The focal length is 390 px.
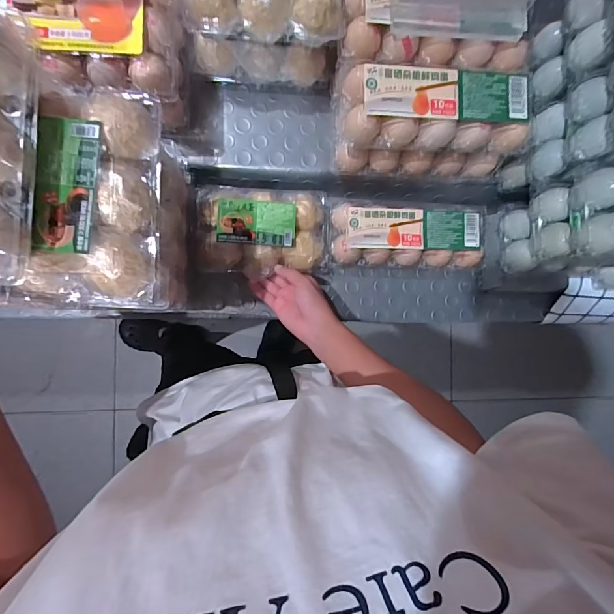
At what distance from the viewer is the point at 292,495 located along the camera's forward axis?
222 mm

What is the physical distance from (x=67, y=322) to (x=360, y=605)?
4.173 ft

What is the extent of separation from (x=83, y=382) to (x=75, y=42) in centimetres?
108.6

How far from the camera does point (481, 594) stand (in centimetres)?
16.8

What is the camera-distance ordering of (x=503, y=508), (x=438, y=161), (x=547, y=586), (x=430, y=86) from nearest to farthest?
(x=547, y=586)
(x=503, y=508)
(x=430, y=86)
(x=438, y=161)

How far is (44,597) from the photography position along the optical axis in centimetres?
18.0

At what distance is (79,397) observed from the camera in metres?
1.22

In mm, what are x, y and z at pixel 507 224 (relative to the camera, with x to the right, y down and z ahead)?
(271, -112, 525)

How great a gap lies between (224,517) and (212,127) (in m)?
0.48

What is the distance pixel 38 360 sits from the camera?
117.6 cm

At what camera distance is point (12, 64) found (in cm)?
24.7

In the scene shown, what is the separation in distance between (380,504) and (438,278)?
446 mm

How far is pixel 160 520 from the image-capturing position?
0.21 meters

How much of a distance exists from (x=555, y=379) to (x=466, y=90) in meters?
1.29

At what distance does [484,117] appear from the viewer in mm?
430

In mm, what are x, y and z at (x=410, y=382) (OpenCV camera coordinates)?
(115, 84, 432)

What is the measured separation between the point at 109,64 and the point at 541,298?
25.36 inches

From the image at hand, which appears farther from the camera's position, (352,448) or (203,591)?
(352,448)

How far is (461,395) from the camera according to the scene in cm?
149.1

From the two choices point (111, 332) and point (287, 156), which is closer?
point (287, 156)

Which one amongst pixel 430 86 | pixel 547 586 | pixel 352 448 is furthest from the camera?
pixel 430 86

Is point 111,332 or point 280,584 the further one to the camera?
point 111,332

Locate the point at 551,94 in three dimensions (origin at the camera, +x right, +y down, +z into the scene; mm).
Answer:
(291, -253, 462)
